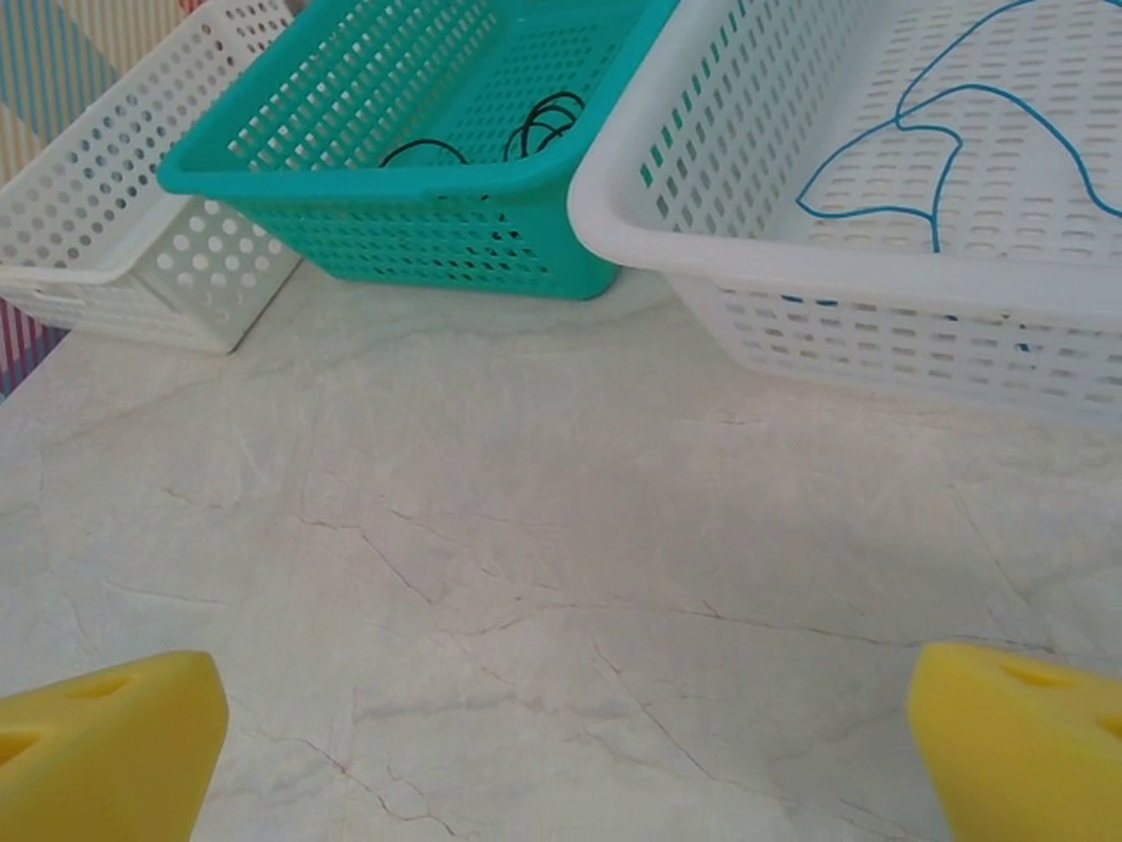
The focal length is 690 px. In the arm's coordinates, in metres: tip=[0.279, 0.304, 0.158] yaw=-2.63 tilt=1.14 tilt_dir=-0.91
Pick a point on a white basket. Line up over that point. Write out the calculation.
White basket: at (749, 88)
Going straight down, the gripper lands at: (720, 829)
Error right in the picture ≈ 0.063 m
Error up in the picture ≈ 0.271 m
Picture right, in the arm's axes = (cos(yaw), sin(yaw)) = (cos(-2.63), sin(-2.63)) = (-0.872, -0.490)
Picture up, in the arm's axes = (-sin(yaw), cos(yaw)) = (0.490, -0.872)
Move = error right · picture right + error up · picture up = 0.063 · (-0.872, -0.490) + 0.271 · (0.490, -0.872) = (0.078, -0.267) m
Goal = tip + move = (0.279, 0.304) + (0.078, -0.267) = (0.357, 0.037) m
Length of the move = √(0.078² + (-0.267)²) = 0.278 m
Lined up already (within 0.02 m)? 0.278 ≥ 0.02, so no
